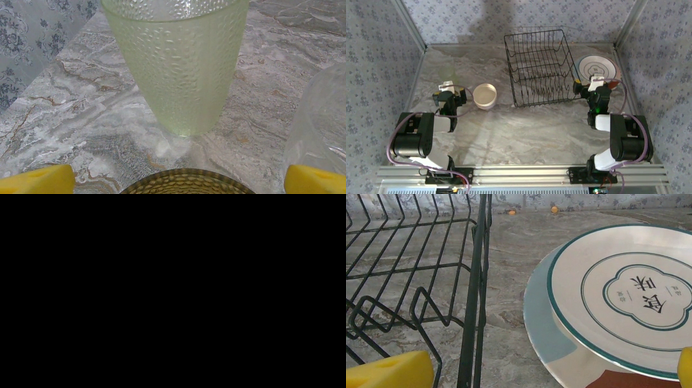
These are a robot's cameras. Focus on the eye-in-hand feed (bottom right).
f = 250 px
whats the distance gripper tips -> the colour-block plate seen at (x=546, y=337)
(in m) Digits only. 0.126
